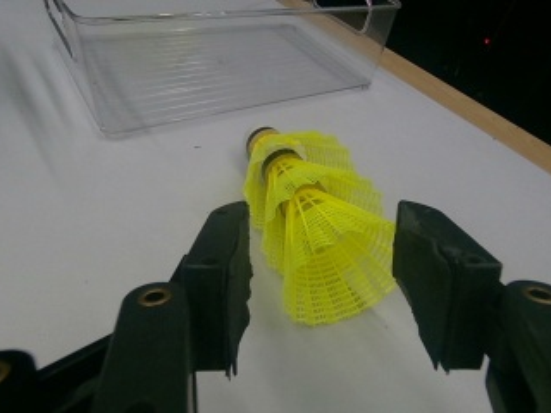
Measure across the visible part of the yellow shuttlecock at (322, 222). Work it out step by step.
Actual span ≈ 10.3 cm
Endpoints: (291, 134), (355, 312)
Apparent span = √((355 − 291)² + (312 − 134)²) = 189 px
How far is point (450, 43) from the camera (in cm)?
142.9
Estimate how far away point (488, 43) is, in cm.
169.4
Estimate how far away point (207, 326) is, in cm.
7.1
